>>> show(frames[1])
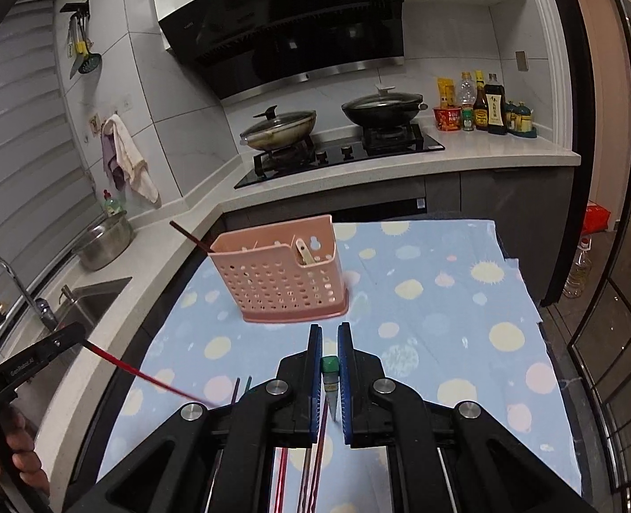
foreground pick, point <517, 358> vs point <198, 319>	Point <517, 358>
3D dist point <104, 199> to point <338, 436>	49.0 inches
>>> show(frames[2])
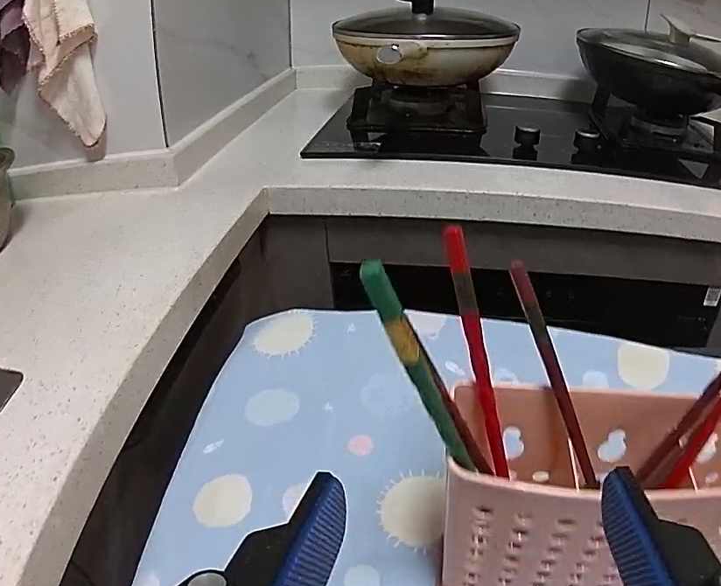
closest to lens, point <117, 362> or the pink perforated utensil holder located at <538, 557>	The pink perforated utensil holder located at <538, 557>
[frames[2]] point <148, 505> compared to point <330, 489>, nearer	Point <330, 489>
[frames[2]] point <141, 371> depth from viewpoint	17.0 inches
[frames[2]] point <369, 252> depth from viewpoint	29.4 inches
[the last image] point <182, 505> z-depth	14.4 inches
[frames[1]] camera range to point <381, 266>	19.7 inches
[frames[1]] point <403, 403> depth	2.6 inches
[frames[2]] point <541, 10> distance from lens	39.9 inches
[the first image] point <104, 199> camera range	36.3 inches
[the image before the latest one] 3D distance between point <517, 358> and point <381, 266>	11.5 inches
